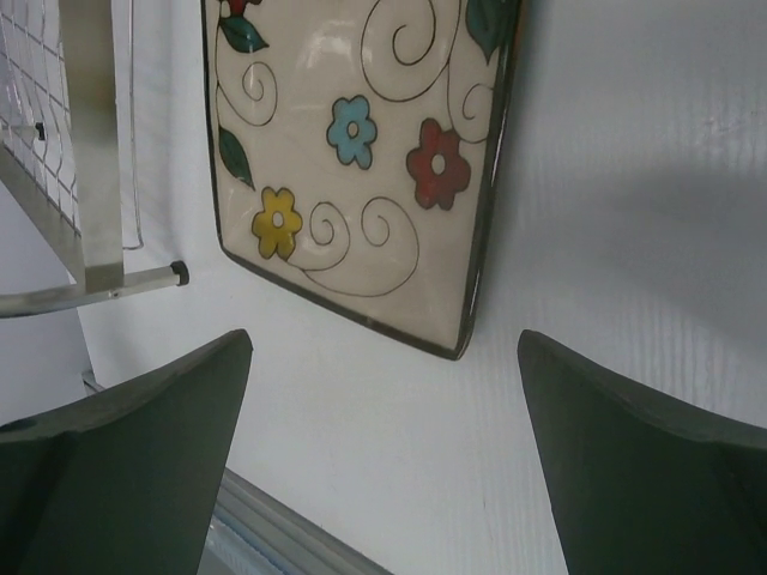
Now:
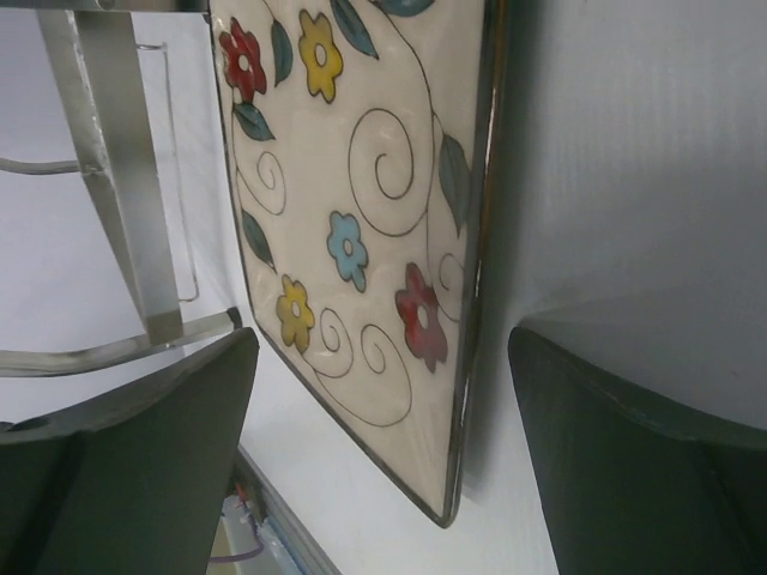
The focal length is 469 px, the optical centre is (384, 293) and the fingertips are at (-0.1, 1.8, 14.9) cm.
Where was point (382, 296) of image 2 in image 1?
[391, 164]
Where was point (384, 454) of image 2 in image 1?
[386, 318]
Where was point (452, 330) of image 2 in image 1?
[477, 151]
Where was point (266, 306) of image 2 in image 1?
[239, 228]
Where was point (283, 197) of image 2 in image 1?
[273, 104]
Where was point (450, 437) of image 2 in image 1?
[469, 264]
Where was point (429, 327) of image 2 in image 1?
[446, 169]
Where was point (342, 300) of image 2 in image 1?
[340, 186]
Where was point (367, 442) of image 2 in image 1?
[367, 314]
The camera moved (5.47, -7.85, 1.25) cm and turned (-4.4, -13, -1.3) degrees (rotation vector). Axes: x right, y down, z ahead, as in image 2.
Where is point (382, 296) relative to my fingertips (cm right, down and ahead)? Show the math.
Same point in image 1: (391, 164)
Lens distortion: small
With the camera's turn undone = (391, 164) rotated by (4.4, 13, 1.3) degrees = (505, 121)
Shift in y = 121 − 296 = -175 px
Pixels from centre = 121 − 293 = -172 px
Depth = (focal length × move down − pixels from centre × move ahead) / shift = (469 × (-7.85) − (-172) × 1.25) / (-175) = (-3681.65 − (-215)) / (-175) = -3466.65 / (-175) = 19.8 cm
Right of the camera = (x − centre x) × depth / focal length = (382 − 384) × 19.8 / 469 = -0.1 cm
Down from the camera = (y − centre y) × depth / focal length = (296 − 293) × 19.8 / 469 = 0.1 cm
From the fingertips = (right, down, depth) − fingertips = (-0.1, 0.1, 19.8) − (-0.1, 1.8, 14.9) = (0.0, -1.7, 4.9) cm
Between the fingers? no
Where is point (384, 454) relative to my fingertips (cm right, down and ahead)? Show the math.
Same point in image 1: (386, 318)
Lens distortion: small
With the camera's turn undone = (386, 318) rotated by (4.4, 13, 1.3) degrees = (494, 283)
Shift in y = 283 − 454 = -171 px
Pixels from centre = 283 − 293 = -10 px
Depth = (focal length × move down − pixels from centre × move ahead) / shift = (469 × (-7.85) − (-10) × 1.25) / (-171) = (-3681.65 − (-12.5)) / (-171) = -3669.15 / (-171) = 21.5 cm
Right of the camera = (x − centre x) × depth / focal length = (384 − 384) × 21.5 / 469 = 0.0 cm
Down from the camera = (y − centre y) × depth / focal length = (454 − 293) × 21.5 / 469 = 7.4 cm
From the fingertips = (right, down, depth) − fingertips = (0.0, 7.4, 21.5) − (-0.1, 1.8, 14.9) = (0.1, 5.6, 6.6) cm
Between the fingers? no
